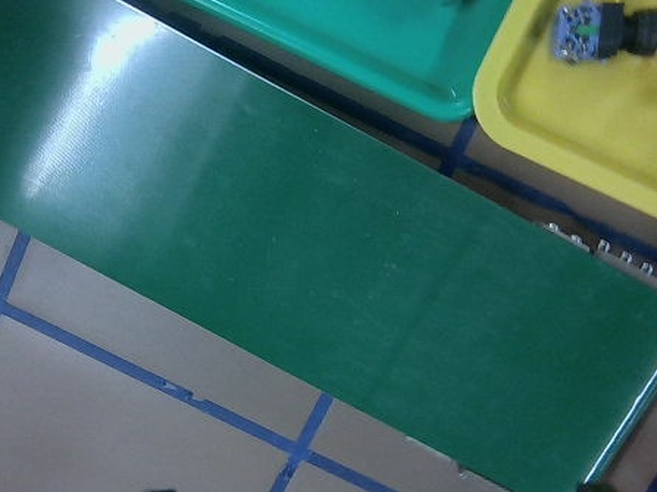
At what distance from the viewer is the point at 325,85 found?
1.500 ft

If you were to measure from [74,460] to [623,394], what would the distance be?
39.3cm

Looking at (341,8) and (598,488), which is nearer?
(598,488)

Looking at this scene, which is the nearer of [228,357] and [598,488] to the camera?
[598,488]

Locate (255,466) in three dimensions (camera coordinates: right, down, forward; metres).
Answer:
(-0.055, 0.164, 0.503)

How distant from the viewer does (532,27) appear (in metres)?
0.435

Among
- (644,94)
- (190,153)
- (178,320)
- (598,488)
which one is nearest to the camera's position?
(598,488)

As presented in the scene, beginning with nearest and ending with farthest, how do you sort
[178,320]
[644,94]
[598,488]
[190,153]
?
[598,488] < [190,153] < [644,94] < [178,320]

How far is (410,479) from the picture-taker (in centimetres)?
49.6

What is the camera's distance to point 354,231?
39.9 centimetres

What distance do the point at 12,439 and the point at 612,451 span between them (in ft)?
1.400

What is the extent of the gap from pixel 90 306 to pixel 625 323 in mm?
360

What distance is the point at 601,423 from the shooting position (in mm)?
407

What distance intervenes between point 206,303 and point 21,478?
0.242m

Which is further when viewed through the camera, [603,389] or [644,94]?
[644,94]

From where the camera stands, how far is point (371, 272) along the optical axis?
0.402m

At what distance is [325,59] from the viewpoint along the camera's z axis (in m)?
0.432

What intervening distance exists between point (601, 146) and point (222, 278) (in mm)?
263

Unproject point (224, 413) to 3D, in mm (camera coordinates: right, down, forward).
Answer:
(-77, 123, 499)

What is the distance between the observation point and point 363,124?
18.10 inches

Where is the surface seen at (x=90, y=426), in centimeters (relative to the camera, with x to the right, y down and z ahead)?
(-17.9, 13.6, 50.8)

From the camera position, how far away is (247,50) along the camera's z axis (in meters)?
0.456

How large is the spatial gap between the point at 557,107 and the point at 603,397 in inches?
7.36
